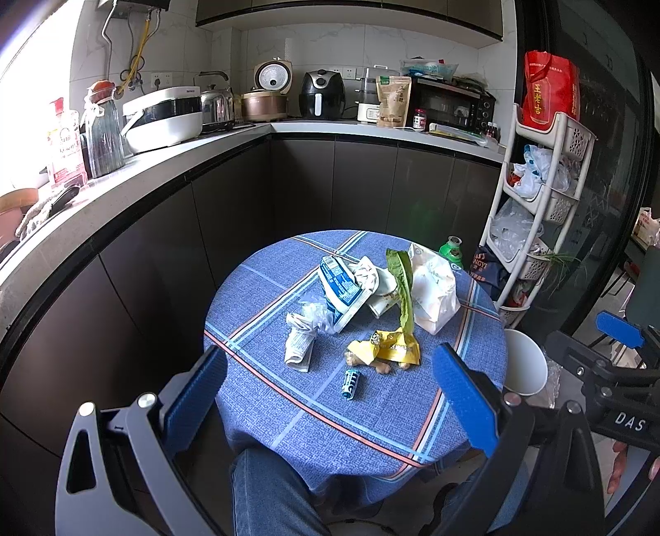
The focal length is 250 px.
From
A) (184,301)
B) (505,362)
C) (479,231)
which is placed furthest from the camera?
(479,231)

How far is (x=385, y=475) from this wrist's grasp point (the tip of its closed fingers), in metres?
0.25

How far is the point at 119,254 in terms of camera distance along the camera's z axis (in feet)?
1.15

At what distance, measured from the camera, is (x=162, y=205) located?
1.536 feet

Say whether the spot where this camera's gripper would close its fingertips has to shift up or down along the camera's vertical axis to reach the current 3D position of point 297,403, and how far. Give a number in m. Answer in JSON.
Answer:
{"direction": "down", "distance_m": 0.137}

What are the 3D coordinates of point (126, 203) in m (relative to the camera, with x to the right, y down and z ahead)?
(-0.380, -0.132, 0.344)

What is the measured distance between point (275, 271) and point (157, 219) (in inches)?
11.75

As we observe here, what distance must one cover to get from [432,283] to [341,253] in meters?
0.25

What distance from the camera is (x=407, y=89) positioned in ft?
3.27

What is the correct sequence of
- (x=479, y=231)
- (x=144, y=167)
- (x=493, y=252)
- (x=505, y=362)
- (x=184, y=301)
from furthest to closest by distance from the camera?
1. (x=479, y=231)
2. (x=493, y=252)
3. (x=184, y=301)
4. (x=144, y=167)
5. (x=505, y=362)

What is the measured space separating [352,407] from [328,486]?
130mm

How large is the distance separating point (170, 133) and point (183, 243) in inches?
16.30

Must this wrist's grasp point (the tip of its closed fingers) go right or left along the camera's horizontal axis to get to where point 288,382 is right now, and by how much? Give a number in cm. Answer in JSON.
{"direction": "left", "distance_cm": 5.9}

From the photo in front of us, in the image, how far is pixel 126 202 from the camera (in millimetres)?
344

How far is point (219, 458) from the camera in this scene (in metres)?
0.60

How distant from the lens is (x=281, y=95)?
3.547 ft

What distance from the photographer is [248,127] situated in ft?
3.02

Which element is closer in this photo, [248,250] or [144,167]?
[144,167]

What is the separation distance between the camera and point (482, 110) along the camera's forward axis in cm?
105.2

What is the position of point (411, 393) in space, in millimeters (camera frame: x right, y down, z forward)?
(114, 170, 319)

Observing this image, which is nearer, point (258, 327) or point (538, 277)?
point (258, 327)

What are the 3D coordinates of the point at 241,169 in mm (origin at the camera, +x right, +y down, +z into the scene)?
(-341, -397, 859)

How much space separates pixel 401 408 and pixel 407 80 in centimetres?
138.1

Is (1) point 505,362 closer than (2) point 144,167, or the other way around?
(1) point 505,362

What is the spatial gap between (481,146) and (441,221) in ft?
1.61

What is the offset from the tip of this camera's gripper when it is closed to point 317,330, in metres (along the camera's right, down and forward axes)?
(-0.022, 0.057, 0.277)

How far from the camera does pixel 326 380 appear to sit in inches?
13.28
